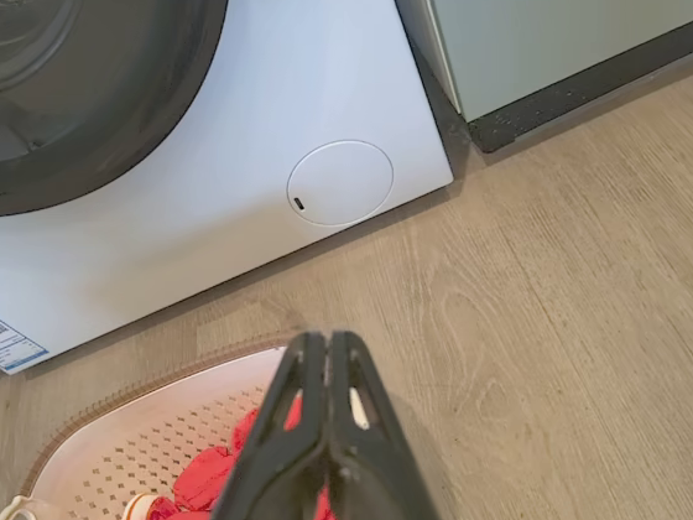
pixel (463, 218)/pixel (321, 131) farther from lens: Pixel (463, 218)
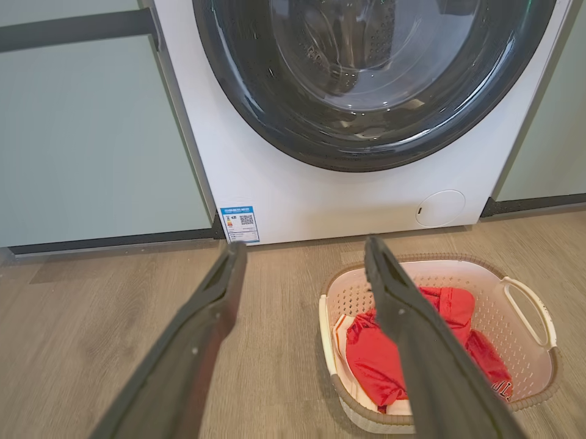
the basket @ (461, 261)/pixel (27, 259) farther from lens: Pixel (27, 259)
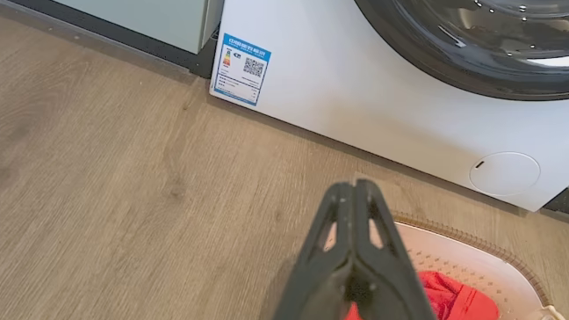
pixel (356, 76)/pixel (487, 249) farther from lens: Pixel (356, 76)
